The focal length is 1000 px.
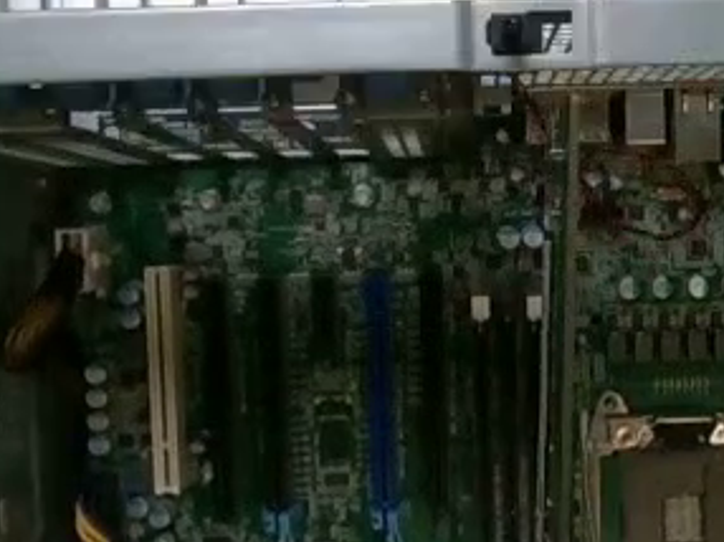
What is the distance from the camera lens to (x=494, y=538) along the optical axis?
14.91 inches

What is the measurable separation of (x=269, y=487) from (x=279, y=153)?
12.7cm

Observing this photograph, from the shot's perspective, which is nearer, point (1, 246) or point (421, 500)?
point (1, 246)

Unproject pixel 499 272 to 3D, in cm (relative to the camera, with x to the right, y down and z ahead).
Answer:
(5.3, 0.1, 38.0)

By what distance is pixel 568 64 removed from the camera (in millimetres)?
231

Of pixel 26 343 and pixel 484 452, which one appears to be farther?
pixel 484 452

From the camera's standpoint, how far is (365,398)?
1.265 ft

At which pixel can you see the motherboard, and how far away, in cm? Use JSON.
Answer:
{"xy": [320, 439], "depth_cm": 38.7}

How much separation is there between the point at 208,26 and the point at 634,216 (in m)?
0.199

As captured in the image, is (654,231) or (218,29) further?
(654,231)

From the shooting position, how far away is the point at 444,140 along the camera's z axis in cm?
35.4

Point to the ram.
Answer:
(555, 363)

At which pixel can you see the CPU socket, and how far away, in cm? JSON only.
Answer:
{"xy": [689, 517], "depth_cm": 37.2}

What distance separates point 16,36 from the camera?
0.240m

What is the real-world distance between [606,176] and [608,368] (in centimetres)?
7.4

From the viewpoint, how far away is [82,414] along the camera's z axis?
0.398 meters

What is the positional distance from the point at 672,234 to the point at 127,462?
22.7 centimetres

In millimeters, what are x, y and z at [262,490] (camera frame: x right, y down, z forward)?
(-38, 85, 388)

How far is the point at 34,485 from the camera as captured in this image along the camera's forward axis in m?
0.365

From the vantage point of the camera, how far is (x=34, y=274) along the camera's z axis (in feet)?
1.229
